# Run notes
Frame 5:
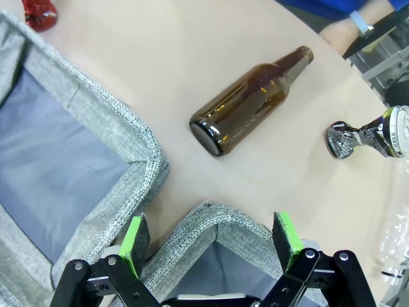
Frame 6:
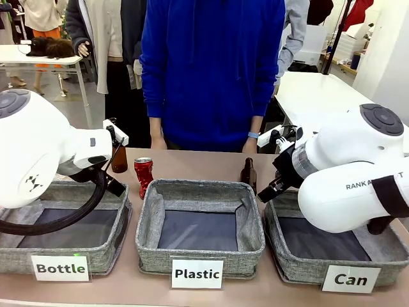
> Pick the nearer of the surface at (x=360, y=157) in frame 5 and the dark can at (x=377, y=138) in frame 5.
I'd say the dark can at (x=377, y=138) in frame 5.
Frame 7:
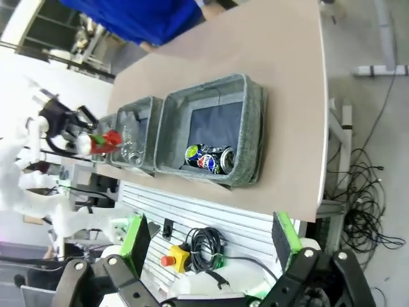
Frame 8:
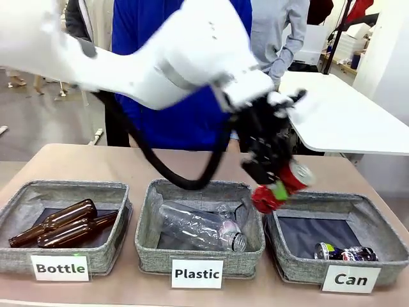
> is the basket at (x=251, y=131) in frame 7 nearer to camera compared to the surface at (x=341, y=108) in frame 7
yes
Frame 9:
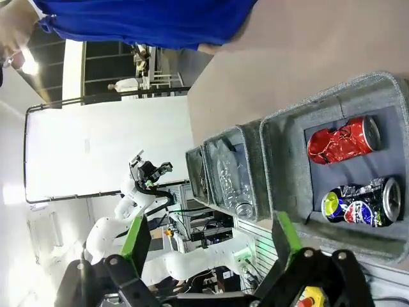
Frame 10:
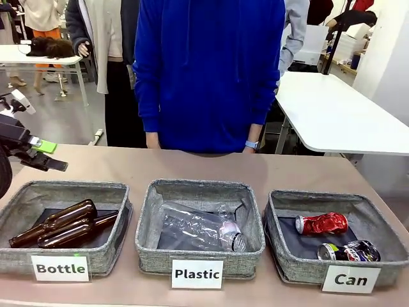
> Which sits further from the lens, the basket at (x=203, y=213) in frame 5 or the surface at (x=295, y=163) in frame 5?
The surface at (x=295, y=163) in frame 5 is more distant.
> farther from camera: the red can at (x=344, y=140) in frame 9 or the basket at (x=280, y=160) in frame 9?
I'd go with the basket.
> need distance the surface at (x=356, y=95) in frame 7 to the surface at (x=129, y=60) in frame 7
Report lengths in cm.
About 346.0 centimeters.
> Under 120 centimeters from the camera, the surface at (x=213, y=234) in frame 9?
no
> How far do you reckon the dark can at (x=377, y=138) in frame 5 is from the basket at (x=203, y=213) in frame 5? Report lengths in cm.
That's roughly 20.8 centimeters.
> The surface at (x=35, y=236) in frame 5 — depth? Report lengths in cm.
Maybe 21.6 centimeters.
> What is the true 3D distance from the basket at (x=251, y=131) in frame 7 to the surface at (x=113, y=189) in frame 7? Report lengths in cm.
It comes to 253.5 centimeters.
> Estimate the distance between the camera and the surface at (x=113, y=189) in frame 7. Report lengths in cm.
264.1 centimeters or so.
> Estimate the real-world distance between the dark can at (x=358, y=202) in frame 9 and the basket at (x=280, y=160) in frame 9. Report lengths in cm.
That's roughly 19.0 centimeters.
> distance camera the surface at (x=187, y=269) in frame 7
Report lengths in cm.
Estimated at 75.9 centimeters.
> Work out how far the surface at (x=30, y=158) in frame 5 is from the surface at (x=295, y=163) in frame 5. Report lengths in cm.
Best guess: 33.7 centimeters.
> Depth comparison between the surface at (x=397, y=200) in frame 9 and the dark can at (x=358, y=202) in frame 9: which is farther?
The dark can at (x=358, y=202) in frame 9 is further.
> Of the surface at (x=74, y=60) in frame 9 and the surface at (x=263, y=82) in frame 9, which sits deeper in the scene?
I'd go with the surface at (x=74, y=60) in frame 9.
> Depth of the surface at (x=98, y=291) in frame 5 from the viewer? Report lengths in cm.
Looks like 8.5 centimeters.
